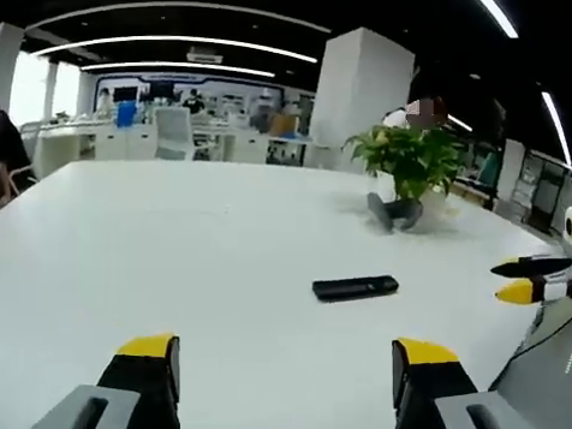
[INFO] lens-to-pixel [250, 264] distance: 41.1 cm.
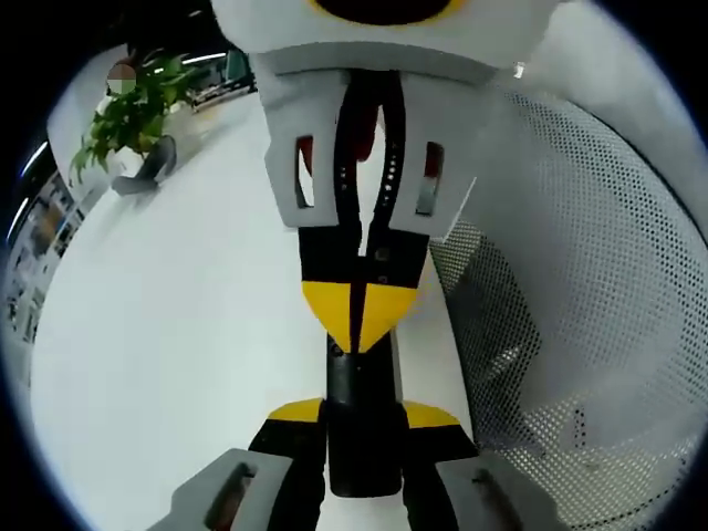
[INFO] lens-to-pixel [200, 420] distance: 11.1 cm.
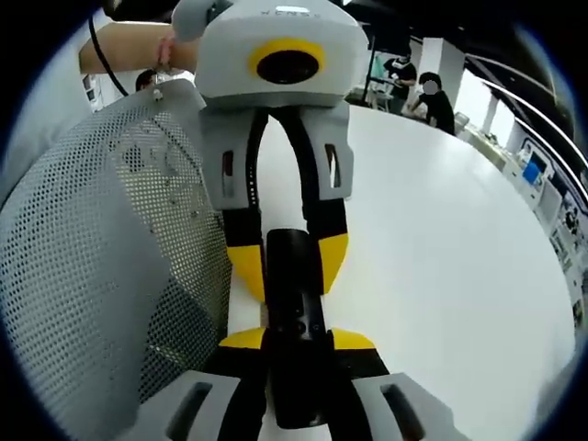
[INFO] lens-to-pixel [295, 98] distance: 8.4 cm.
